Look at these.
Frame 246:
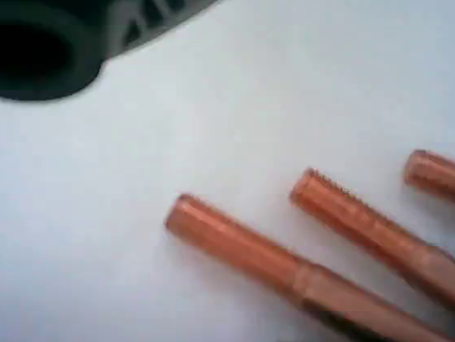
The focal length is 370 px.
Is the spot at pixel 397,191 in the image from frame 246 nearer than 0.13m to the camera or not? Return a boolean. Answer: false
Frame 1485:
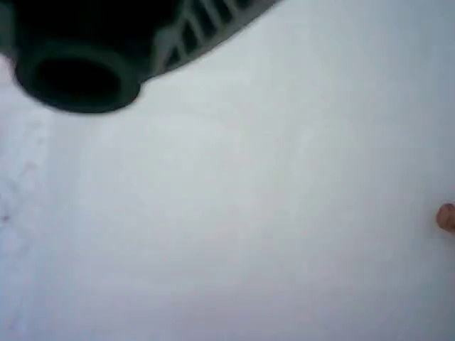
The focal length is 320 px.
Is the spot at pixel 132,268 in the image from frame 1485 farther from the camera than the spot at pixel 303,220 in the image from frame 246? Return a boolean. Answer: true
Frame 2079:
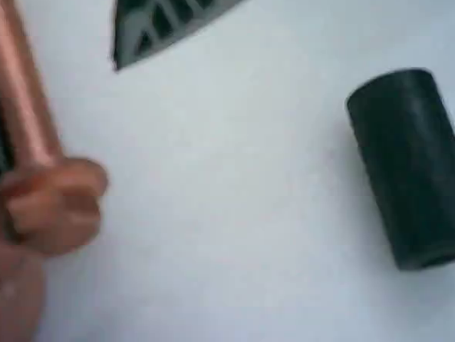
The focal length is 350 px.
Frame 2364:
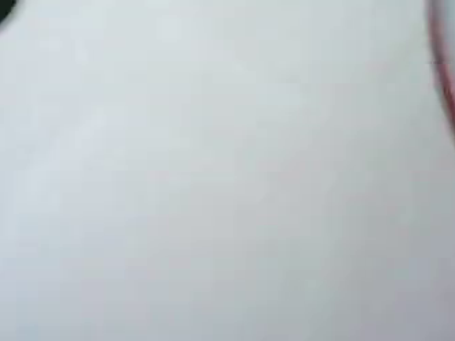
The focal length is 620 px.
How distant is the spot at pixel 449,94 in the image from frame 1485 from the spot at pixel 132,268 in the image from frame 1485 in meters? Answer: 0.269m
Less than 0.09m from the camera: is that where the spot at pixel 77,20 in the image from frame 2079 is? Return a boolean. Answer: false
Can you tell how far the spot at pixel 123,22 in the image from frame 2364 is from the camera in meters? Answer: 0.243m
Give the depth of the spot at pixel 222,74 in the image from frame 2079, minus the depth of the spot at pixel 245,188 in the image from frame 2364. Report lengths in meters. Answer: -0.104m
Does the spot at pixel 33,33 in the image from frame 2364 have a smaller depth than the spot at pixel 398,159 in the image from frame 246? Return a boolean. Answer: false
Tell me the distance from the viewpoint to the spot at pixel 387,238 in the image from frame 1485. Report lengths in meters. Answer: 0.248m
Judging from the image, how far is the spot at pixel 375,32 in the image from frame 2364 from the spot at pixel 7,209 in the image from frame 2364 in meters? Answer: 0.168m
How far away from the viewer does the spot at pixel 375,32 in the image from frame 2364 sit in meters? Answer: 0.258m
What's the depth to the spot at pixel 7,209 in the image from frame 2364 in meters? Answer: 0.249m
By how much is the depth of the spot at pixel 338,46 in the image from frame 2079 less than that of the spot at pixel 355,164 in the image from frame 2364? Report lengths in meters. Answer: 0.108m
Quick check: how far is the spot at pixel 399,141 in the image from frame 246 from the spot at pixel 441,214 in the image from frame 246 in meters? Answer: 0.047m
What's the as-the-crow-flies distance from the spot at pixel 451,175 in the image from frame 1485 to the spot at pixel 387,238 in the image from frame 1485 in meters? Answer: 0.066m
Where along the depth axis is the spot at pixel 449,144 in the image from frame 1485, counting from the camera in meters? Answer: 0.239m
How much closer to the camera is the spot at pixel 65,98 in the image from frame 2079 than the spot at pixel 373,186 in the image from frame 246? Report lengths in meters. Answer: 0.031m
